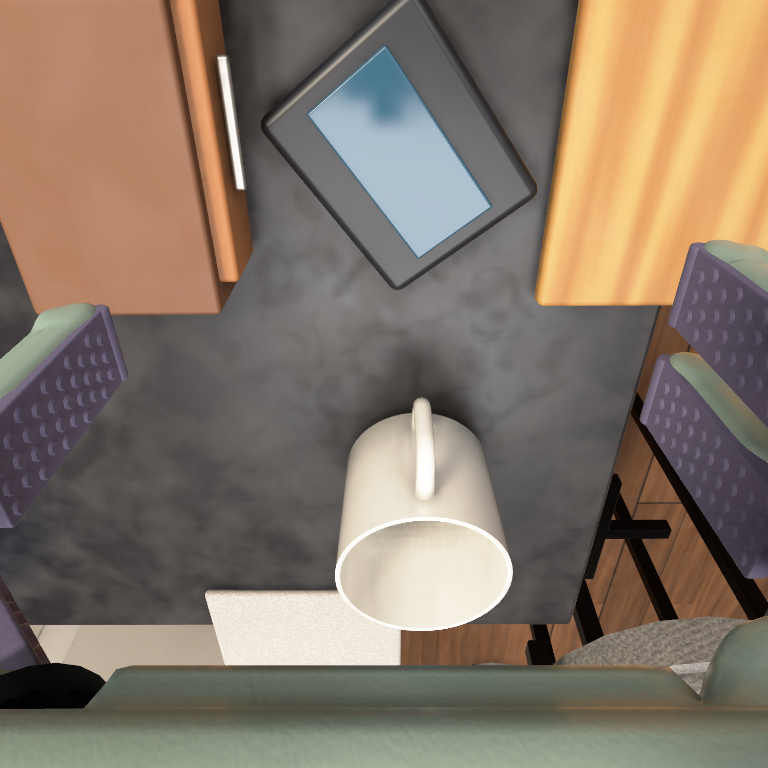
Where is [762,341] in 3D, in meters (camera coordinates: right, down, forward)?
(0.062, -0.007, 0.096)

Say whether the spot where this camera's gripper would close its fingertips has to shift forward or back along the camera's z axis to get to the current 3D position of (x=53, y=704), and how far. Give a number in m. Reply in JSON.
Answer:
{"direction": "back", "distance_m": 0.078}

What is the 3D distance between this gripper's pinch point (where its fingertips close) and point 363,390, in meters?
0.281

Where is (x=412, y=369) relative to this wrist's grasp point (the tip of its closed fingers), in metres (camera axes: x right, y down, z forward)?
(0.018, 0.000, 0.270)

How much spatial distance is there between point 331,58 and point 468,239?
4.53 inches

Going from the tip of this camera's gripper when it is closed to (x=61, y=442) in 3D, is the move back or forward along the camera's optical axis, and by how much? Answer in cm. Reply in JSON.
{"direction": "back", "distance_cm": 2.1}

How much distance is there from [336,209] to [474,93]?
0.298 ft

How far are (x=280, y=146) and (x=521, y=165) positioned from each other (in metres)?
0.126

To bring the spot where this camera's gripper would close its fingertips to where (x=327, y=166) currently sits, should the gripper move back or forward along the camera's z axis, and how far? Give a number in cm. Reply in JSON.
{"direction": "forward", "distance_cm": 17.5}

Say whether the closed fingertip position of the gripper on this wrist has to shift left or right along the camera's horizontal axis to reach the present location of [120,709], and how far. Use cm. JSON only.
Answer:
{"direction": "left", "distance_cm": 1.9}

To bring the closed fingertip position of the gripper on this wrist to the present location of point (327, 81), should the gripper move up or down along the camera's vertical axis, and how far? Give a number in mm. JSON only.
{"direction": "up", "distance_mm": 137}

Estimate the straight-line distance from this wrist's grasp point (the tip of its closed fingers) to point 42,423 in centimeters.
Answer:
6.9

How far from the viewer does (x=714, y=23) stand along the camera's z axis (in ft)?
0.899

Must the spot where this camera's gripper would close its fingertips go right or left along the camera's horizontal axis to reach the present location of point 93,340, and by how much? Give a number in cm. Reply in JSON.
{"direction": "left", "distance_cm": 6.0}

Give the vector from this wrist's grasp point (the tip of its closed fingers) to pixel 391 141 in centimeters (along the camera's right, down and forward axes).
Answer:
(0.3, -11.3, 16.5)

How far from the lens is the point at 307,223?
1.125 feet

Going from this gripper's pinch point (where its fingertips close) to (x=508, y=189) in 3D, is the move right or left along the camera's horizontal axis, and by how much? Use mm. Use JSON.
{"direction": "right", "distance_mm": 65}

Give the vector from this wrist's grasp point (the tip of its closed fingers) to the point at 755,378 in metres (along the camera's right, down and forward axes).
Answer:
(0.060, 0.009, -0.033)

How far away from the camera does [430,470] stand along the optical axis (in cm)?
33.1

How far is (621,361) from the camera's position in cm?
39.6
